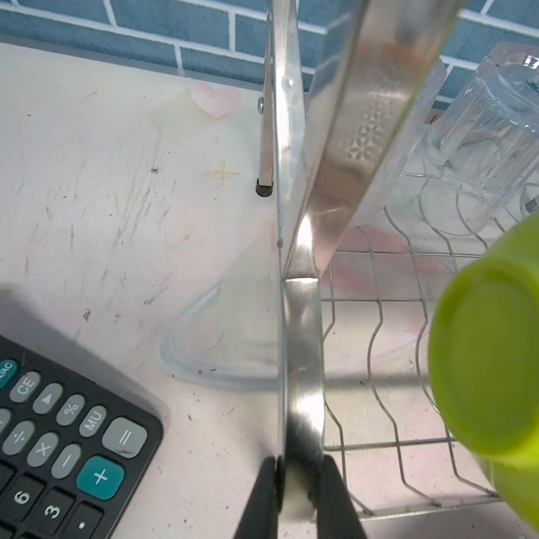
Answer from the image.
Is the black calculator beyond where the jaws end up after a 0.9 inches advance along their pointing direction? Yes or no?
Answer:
Yes
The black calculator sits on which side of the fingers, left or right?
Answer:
left
